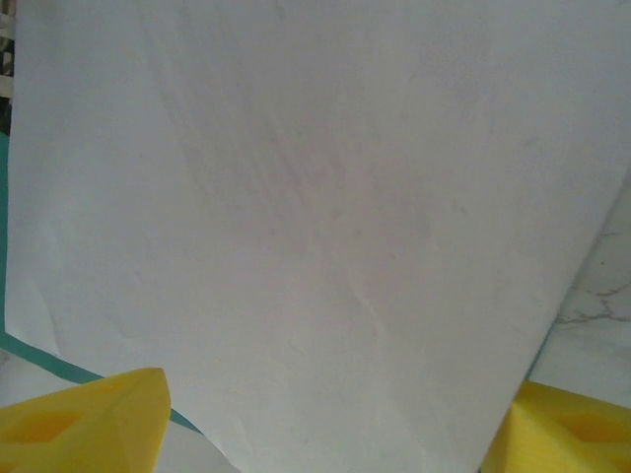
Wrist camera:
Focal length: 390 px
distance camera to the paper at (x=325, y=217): 137 millimetres
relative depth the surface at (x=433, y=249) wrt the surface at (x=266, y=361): -27 millimetres
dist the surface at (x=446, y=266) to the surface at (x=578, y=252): 39 millimetres
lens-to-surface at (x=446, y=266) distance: 129 millimetres
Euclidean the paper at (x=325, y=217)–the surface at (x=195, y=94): 65 millimetres
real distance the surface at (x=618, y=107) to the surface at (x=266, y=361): 144 millimetres
